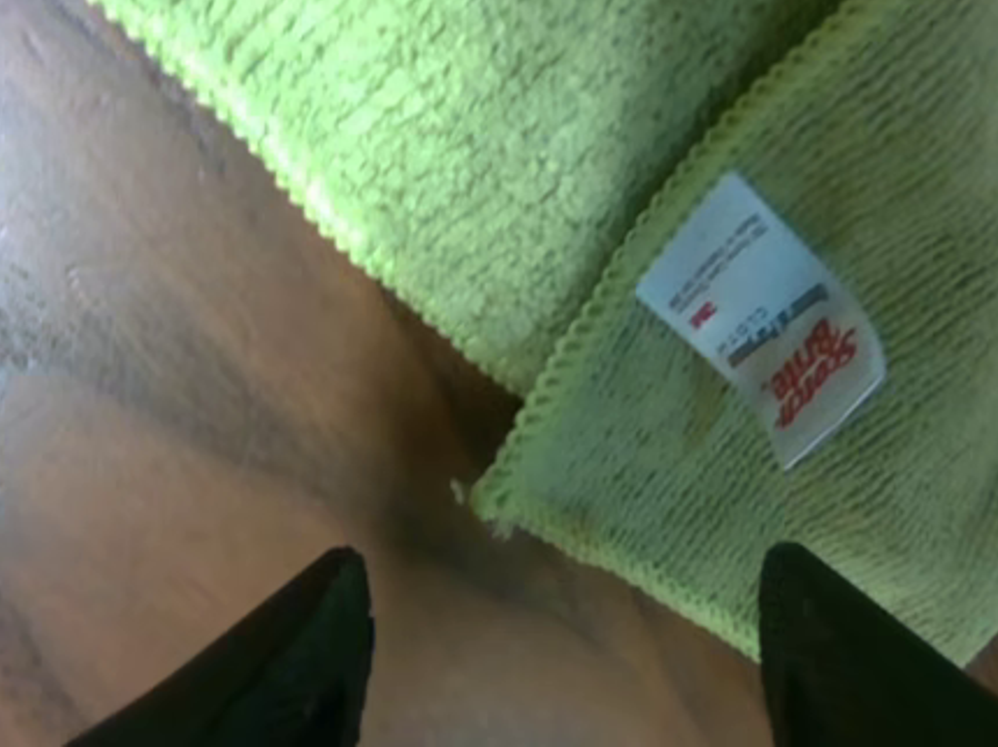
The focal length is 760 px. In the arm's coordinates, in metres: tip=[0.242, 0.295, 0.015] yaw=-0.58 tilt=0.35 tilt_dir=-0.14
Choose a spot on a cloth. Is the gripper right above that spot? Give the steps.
Cloth: at (743, 66)
Going straight down, the gripper lands at: (521, 541)
Gap right in the image ≈ 0.027 m
Gap up in the image ≈ 0.064 m
Image right, in the arm's axes = (cos(yaw), sin(yaw)) = (cos(-0.58), sin(-0.58)) = (0.836, -0.548)
Image up, in the arm's axes = (-sin(yaw), cos(yaw)) = (0.548, 0.836)
Move = gap right × image right + gap up × image up = 0.027 × (0.836, -0.548) + 0.064 × (0.548, 0.836) = (0.058, 0.039) m
New position = tip + move = (0.242, 0.295) + (0.058, 0.039) = (0.300, 0.334) m
Length of the move = √(0.058² + 0.039²) = 0.070 m
Lined up (within 0.02 m)? 0.070 ≥ 0.02, so no
